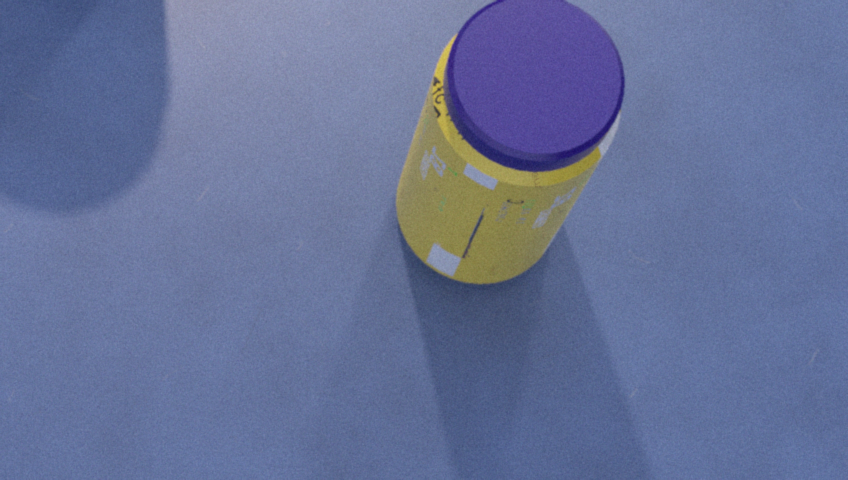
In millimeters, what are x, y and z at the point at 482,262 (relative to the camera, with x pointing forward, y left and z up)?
(751, -23, -9)

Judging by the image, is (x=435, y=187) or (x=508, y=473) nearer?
(x=435, y=187)

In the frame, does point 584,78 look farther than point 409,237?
No

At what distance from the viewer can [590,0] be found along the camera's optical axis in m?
0.830

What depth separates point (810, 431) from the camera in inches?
30.82

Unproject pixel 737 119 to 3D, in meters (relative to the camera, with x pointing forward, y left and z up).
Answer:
(0.822, -0.134, 0.052)

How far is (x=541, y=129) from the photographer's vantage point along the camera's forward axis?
25.62 inches

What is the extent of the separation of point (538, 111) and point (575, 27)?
0.035 meters

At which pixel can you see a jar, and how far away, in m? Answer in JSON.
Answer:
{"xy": [508, 137], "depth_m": 0.648}

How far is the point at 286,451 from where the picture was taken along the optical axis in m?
0.754

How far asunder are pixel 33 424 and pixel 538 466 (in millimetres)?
199

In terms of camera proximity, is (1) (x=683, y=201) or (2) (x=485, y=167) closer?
(2) (x=485, y=167)

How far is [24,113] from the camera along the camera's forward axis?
0.783 metres

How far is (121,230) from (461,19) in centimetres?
17.1

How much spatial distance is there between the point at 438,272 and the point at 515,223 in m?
0.080

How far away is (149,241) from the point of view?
77.3 cm

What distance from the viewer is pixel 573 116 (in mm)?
654

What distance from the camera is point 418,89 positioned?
0.808 meters
